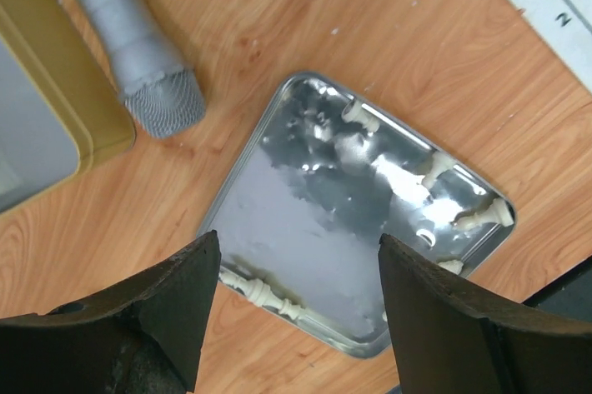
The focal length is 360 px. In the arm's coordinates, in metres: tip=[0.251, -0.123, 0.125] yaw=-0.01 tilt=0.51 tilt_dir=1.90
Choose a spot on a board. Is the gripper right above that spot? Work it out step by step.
Board: pixel (591, 27)
Where the gripper would land: (329, 159)
Error right in the picture: about 0.141 m
Error up in the picture: about 0.086 m
Picture right, in the arm's axes = (cos(yaw), sin(yaw)) = (cos(-0.01), sin(-0.01)) = (1.000, -0.010)
Picture up, in the arm's axes = (-sin(yaw), cos(yaw)) = (0.010, 1.000)
Move = error right * picture right + error up * picture up = 0.141 * (1.000, -0.010) + 0.086 * (0.010, 1.000) = (0.142, 0.085) m
Goal = tip + move = (0.251, -0.123) + (0.142, 0.085) = (0.393, -0.038) m
Length of the move = sqrt(0.142^2 + 0.085^2) = 0.165 m
Lined up (within 0.02 m)? 0.165 >= 0.02, so no
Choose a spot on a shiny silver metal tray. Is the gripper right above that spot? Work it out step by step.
Shiny silver metal tray: pixel (321, 190)
Where the gripper would land: (329, 159)
Error right in the picture: about -0.005 m
Error up in the picture: about -0.024 m
Picture right, in the arm's axes = (cos(yaw), sin(yaw)) = (cos(-0.01), sin(-0.01)) = (1.000, -0.010)
Picture up, in the arm's axes = (-sin(yaw), cos(yaw)) = (0.010, 1.000)
Move = error right * picture right + error up * picture up = -0.005 * (1.000, -0.010) + (-0.024) * (0.010, 1.000) = (-0.005, -0.024) m
Goal = tip + move = (0.251, -0.123) + (-0.005, -0.024) = (0.246, -0.147) m
Length of the move = sqrt((-0.005)^2 + (-0.024)^2) = 0.025 m
Lined up (within 0.02 m)? 0.025 >= 0.02, so no
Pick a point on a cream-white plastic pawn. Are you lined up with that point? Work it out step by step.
Cream-white plastic pawn: pixel (353, 114)
Where the gripper would land: (329, 159)
Error right in the picture: about 0.015 m
Error up in the picture: about 0.034 m
Picture right, in the arm's axes = (cos(yaw), sin(yaw)) = (cos(-0.01), sin(-0.01)) = (1.000, -0.010)
Picture up, in the arm's axes = (-sin(yaw), cos(yaw)) = (0.010, 1.000)
Move = error right * picture right + error up * picture up = 0.015 * (1.000, -0.010) + 0.034 * (0.010, 1.000) = (0.015, 0.034) m
Goal = tip + move = (0.251, -0.123) + (0.015, 0.034) = (0.266, -0.089) m
Length of the move = sqrt(0.015^2 + 0.034^2) = 0.037 m
Lined up (within 0.02 m)? 0.037 >= 0.02, so no
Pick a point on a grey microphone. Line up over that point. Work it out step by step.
Grey microphone: pixel (154, 77)
Where the gripper would land: (329, 159)
Error right in the picture: about -0.097 m
Error up in the picture: about 0.056 m
Picture right, in the arm's axes = (cos(yaw), sin(yaw)) = (cos(-0.01), sin(-0.01)) = (1.000, -0.010)
Picture up, in the arm's axes = (-sin(yaw), cos(yaw)) = (0.010, 1.000)
Move = error right * picture right + error up * picture up = -0.097 * (1.000, -0.010) + 0.056 * (0.010, 1.000) = (-0.096, 0.057) m
Goal = tip + move = (0.251, -0.123) + (-0.096, 0.057) = (0.155, -0.066) m
Length of the move = sqrt((-0.096)^2 + 0.057^2) = 0.112 m
Lined up before the move (within 0.02 m)? 0.112 >= 0.02, so no
